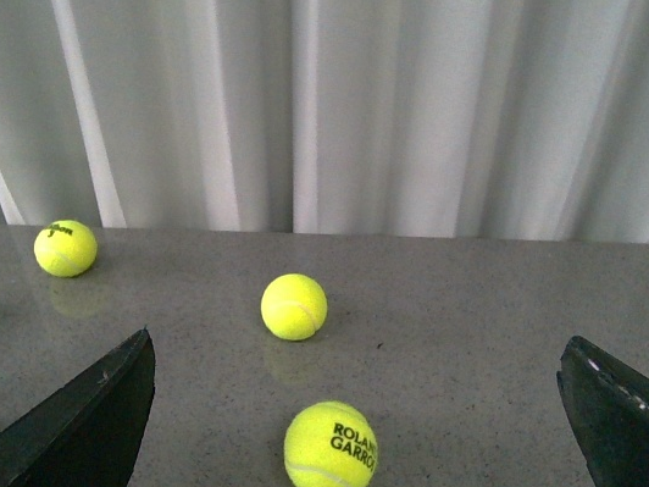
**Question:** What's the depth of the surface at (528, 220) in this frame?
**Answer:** The depth is 711 millimetres.

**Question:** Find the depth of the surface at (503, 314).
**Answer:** Maybe 559 millimetres.

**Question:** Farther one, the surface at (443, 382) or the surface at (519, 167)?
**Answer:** That's the surface at (519, 167).

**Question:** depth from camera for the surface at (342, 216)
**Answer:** It's roughly 709 millimetres from the lens.

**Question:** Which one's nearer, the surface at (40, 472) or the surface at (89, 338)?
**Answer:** That would be the surface at (40, 472).

